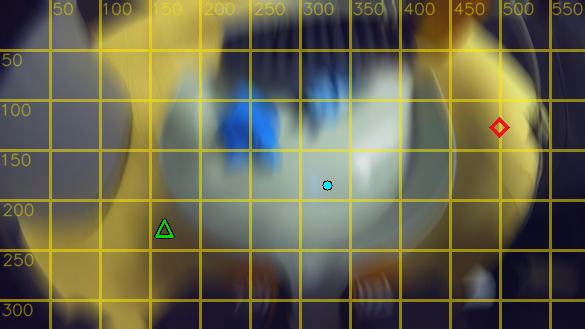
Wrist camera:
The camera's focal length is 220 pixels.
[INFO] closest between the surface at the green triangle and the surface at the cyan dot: the surface at the cyan dot
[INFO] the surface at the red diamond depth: 199 millimeters
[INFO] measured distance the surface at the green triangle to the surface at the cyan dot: 179 millimeters
